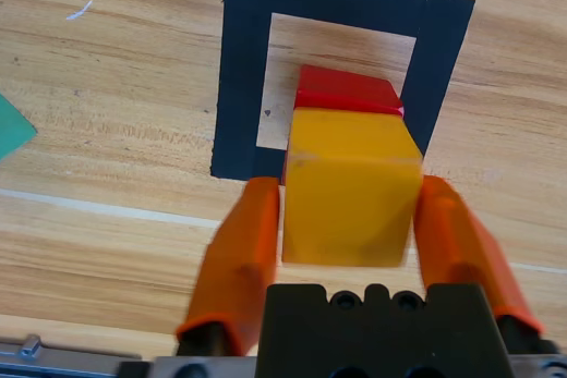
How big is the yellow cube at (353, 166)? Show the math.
Real size ≈ 5.1 cm
Edge pixels: (346, 265), (358, 112)
Size in the image = √((358 − 346)² + (265 − 112)²) = 153 px
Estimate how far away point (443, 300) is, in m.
0.08
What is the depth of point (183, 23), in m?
0.18
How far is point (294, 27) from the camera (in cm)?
18.1
